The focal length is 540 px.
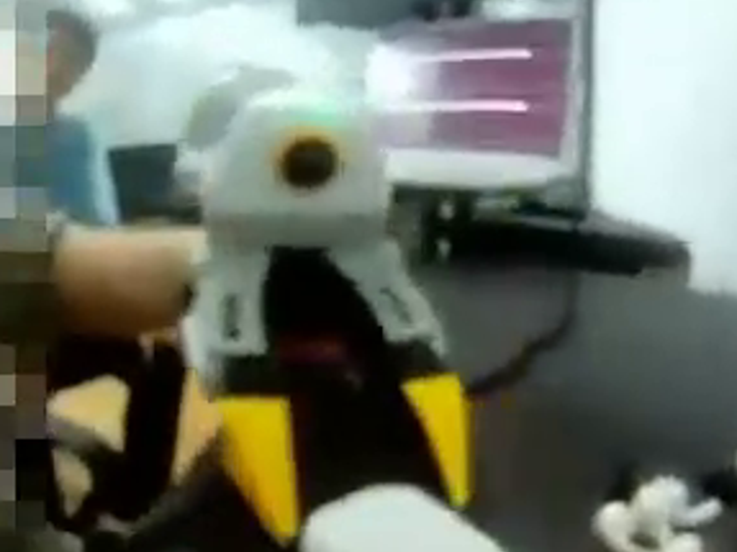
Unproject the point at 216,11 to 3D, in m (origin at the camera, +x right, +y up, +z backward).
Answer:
(-0.726, 1.357, -2.439)

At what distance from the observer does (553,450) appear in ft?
0.71

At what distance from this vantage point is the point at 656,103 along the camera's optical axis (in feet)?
4.71

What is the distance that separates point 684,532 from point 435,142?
2.368ft

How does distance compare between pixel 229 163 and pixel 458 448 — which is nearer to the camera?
pixel 458 448

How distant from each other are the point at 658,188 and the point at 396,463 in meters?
1.57

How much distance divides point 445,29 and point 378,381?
75.6cm

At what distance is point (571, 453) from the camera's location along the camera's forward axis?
0.21 meters

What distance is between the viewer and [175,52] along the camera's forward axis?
8.183ft

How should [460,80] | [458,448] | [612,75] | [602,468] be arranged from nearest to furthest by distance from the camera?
[458,448] < [602,468] < [460,80] < [612,75]

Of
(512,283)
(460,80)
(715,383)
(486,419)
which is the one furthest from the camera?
(460,80)

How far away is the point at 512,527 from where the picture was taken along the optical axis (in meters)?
0.16

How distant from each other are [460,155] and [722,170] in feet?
2.39

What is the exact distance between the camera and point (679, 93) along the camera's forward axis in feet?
4.12

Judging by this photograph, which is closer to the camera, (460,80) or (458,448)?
(458,448)

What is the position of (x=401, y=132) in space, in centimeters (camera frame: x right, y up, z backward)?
(5.4, 23.2, -85.5)

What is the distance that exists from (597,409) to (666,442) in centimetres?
4.4

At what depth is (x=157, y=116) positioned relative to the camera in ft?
8.35

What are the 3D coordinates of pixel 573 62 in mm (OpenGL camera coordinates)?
(276, 298, -666)

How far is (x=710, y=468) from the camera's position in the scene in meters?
0.20

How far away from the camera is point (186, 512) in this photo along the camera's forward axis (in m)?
0.17

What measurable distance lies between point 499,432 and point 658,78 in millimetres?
1558

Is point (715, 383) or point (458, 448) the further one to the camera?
point (715, 383)
